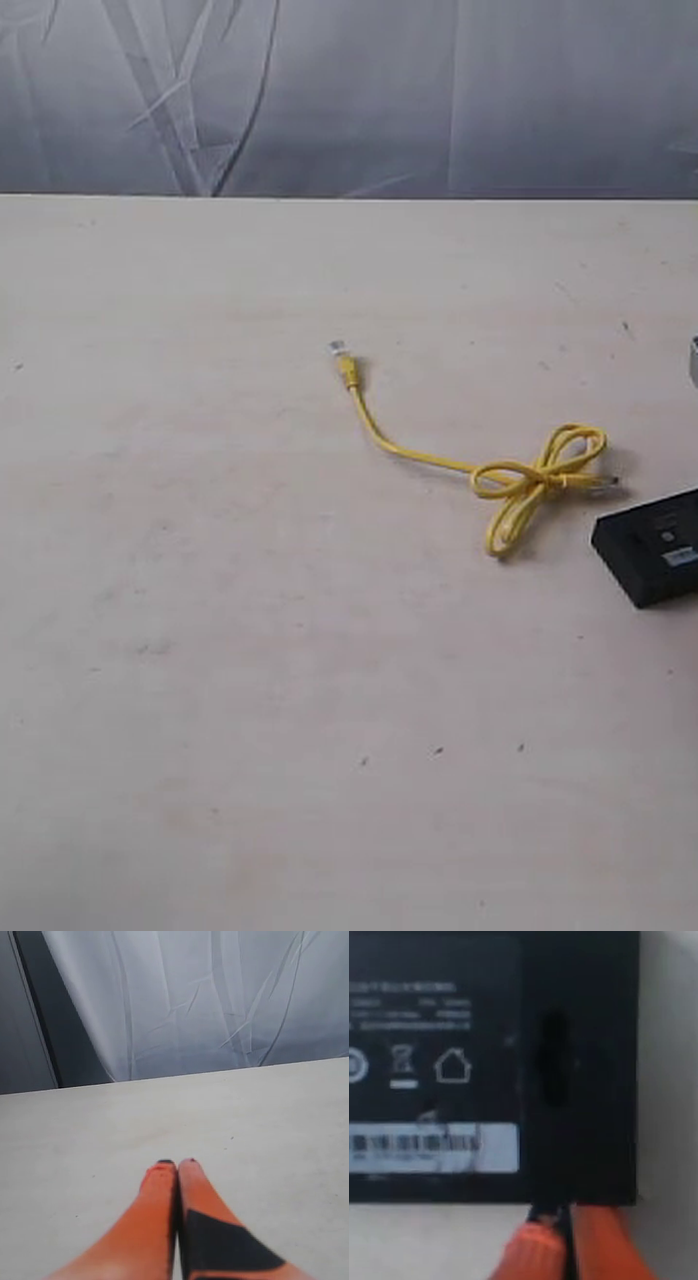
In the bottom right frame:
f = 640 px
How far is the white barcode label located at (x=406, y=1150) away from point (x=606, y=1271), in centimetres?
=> Roughly 4.5 centimetres.
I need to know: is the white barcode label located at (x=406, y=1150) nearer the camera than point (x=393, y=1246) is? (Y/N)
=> Y.
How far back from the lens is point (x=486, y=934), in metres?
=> Roughly 0.107 metres.
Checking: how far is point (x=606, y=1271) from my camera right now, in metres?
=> Roughly 0.089 metres.
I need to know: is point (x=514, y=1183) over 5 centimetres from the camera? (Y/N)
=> Y.
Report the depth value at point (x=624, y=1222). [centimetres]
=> Roughly 13.7 centimetres.
